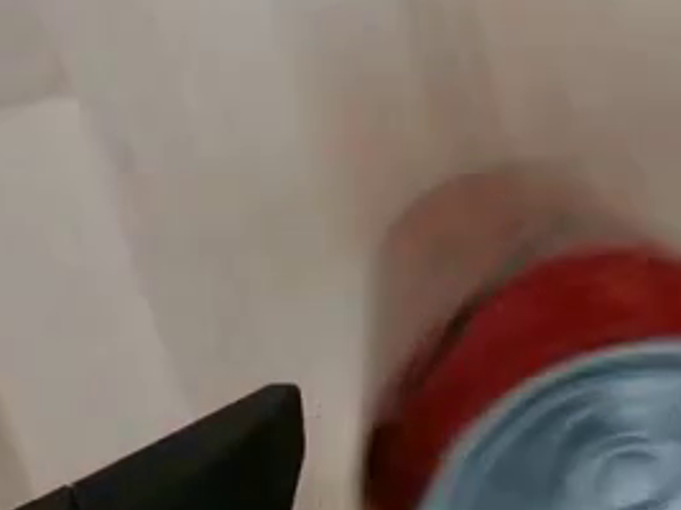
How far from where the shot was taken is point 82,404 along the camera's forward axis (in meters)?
0.213

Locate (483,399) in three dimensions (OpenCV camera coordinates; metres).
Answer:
(0.014, 0.014, 0.080)

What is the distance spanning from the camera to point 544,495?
0.260 ft

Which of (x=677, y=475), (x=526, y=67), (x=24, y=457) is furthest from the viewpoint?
(x=24, y=457)

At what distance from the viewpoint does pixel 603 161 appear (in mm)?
194

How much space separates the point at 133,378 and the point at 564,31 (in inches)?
5.16

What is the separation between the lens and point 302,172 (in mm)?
199

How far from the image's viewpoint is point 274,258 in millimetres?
203

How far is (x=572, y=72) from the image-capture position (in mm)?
191

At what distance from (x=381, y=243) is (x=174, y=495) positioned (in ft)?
0.416

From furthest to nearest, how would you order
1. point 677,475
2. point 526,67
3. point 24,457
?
point 24,457 → point 526,67 → point 677,475

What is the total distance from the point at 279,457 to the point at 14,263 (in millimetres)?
126

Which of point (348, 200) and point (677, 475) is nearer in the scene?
point (677, 475)

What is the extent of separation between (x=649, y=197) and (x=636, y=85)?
28 mm

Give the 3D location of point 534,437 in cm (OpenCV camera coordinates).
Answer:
(1.9, 1.8, 7.8)

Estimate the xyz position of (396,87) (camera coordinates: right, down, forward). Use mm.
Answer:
(14, -39, 194)

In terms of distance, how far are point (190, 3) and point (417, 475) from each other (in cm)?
13.9

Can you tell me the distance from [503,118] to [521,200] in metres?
0.020

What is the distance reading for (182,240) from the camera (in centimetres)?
20.4

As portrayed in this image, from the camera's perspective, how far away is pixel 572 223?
0.648 feet

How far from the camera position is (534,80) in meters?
0.192

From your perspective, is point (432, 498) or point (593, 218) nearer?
point (432, 498)

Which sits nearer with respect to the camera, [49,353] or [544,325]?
[544,325]
